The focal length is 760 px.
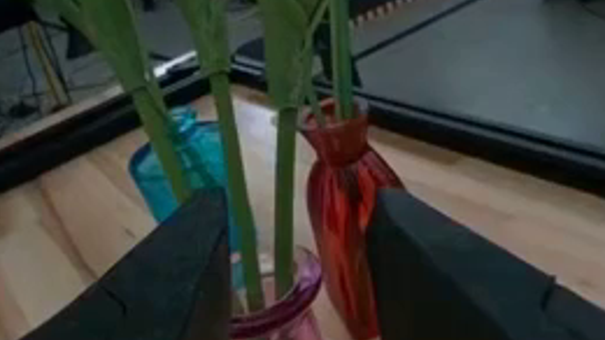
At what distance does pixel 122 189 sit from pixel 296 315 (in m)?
0.465

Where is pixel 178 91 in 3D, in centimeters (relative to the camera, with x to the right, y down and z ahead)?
(-13.0, -8.1, 76.6)

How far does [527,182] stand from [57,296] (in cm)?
30.7

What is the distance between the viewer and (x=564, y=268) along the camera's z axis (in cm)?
38.9

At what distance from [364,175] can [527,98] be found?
7.261 ft

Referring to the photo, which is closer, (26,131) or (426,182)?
(426,182)

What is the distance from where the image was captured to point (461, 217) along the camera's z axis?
1.481 feet

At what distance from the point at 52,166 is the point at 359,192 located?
1.452 ft

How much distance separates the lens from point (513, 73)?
264.2cm

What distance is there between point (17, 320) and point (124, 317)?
0.459 meters

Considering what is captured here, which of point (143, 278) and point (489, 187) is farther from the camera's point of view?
point (489, 187)

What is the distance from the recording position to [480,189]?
0.474m

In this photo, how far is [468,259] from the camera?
0.083 meters

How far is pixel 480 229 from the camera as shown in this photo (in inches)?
17.22

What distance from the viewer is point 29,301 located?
1.645 feet

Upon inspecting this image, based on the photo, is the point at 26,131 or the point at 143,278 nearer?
the point at 143,278

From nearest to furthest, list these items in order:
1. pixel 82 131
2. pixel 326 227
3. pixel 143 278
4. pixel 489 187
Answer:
1. pixel 143 278
2. pixel 326 227
3. pixel 489 187
4. pixel 82 131

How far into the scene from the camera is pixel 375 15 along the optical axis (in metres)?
3.665

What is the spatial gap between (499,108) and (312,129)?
218.7 cm

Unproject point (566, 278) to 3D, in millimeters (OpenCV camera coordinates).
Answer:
(126, 51, 382)

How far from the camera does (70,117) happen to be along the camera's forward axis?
2.563ft

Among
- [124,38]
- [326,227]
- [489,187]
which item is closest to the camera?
[124,38]

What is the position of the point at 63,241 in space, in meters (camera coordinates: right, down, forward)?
(-0.182, 0.054, 0.565)
